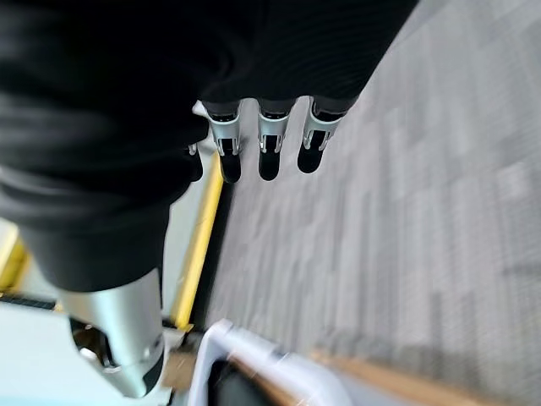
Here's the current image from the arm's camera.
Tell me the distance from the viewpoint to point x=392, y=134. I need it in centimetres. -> 82.2
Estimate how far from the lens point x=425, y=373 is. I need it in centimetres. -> 54.5
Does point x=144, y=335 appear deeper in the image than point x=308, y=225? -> No
